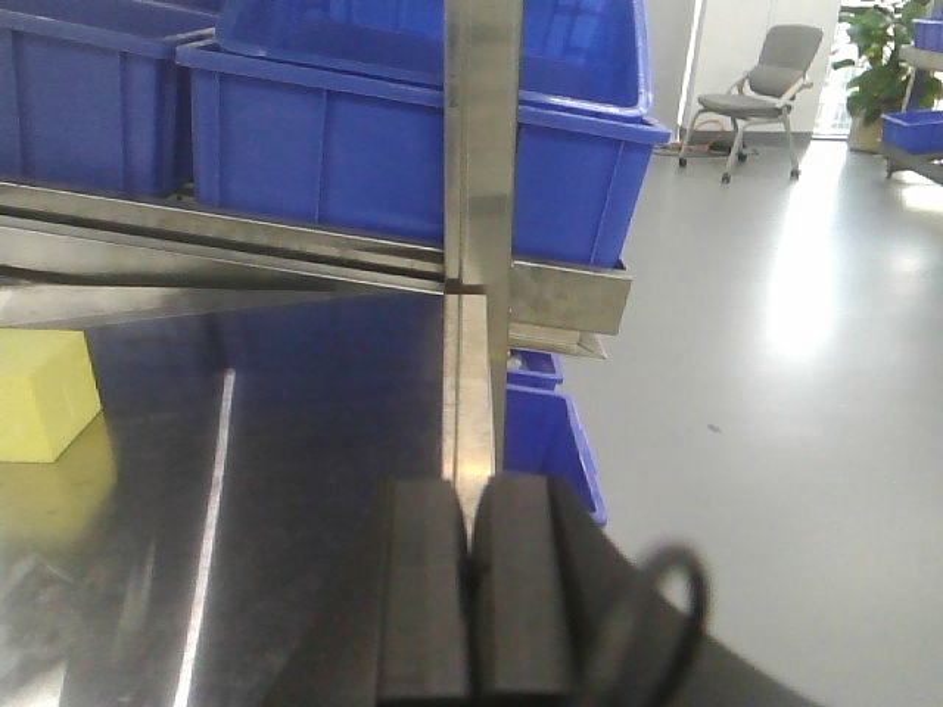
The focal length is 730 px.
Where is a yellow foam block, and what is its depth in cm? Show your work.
Position in the image: (50, 401)
Edges: (50, 332), (50, 461)
Size in the image = 461 − 332 = 129 px
Physical size ≈ 7.8 cm
Depth = focal length × physical size ÷ size in the image = 730 × 7.8 ÷ 129 = 44.1 cm
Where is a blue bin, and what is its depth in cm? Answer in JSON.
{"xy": [93, 89], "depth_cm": 70.7}
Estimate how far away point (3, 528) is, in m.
0.38
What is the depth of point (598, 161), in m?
0.72
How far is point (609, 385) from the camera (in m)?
1.99
